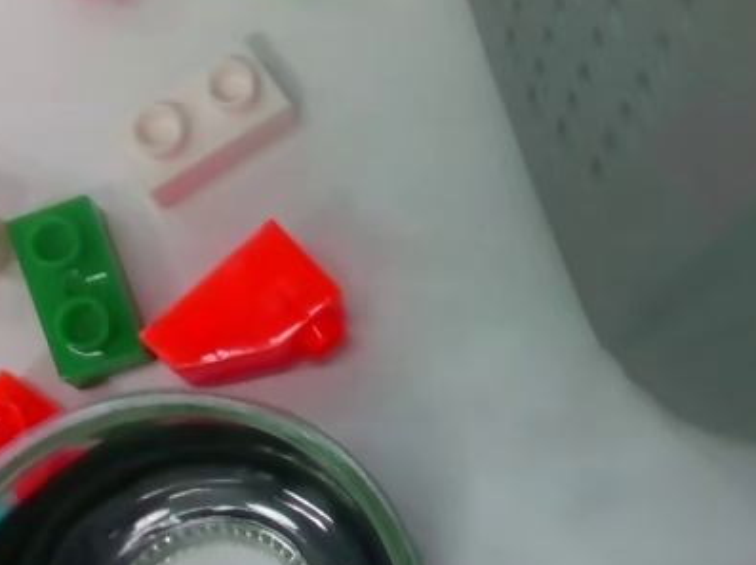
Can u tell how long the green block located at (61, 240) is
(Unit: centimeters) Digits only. 3.3
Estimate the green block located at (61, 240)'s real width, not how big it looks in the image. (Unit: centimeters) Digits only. 1.7
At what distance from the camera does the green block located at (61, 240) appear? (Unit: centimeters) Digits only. 21.2
